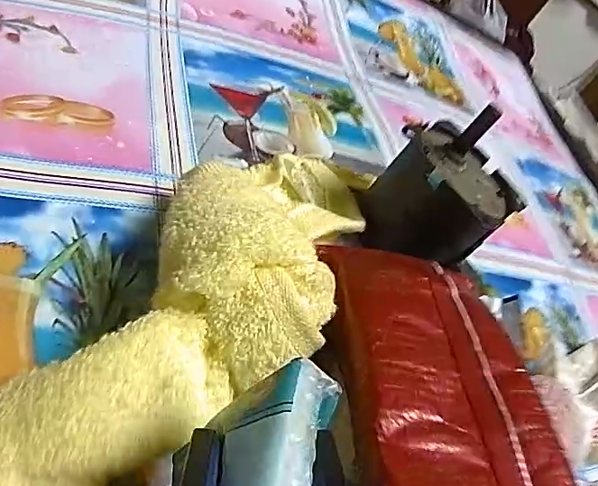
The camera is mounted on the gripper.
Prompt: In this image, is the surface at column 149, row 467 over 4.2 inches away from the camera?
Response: yep

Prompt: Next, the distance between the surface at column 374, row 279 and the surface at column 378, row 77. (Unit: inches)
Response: About 10.1 inches, straight-line.

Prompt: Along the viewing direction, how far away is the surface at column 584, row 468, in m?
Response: The surface at column 584, row 468 sits about 0.259 metres away.

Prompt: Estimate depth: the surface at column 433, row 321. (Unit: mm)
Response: It's about 183 millimetres away.

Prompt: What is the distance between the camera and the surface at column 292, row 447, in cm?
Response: Its depth is about 9.7 centimetres.

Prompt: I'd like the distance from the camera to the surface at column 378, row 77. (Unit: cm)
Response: That's 40.7 centimetres.

